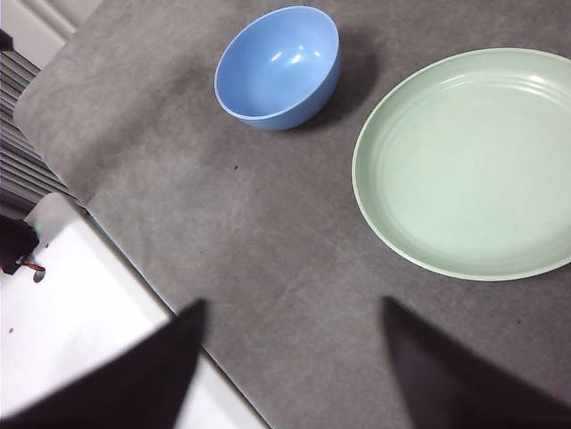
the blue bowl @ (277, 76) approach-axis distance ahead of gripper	0.374 metres.
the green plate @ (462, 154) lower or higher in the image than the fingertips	Higher.
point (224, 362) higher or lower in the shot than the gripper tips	Lower.
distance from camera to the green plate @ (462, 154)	0.339 metres.
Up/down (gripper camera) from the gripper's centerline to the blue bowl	Up.
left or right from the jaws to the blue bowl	Left.
